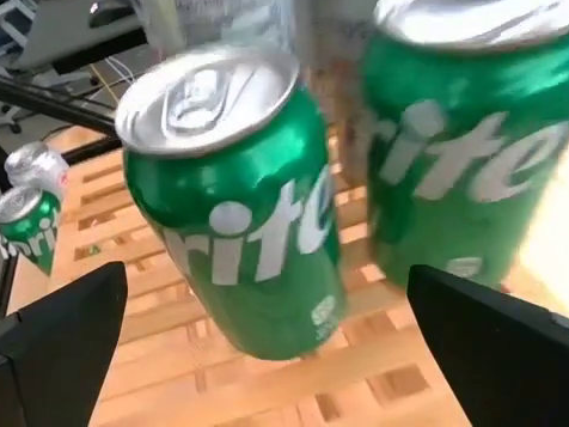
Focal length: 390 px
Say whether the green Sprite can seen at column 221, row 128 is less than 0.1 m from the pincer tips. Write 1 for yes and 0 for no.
1
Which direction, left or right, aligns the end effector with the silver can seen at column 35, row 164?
left
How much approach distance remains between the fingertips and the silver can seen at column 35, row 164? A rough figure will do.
34 cm
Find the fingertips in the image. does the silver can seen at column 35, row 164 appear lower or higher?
higher
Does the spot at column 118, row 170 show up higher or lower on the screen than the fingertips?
higher
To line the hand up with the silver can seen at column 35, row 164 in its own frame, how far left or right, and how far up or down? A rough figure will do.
left 25 cm / down 5 cm
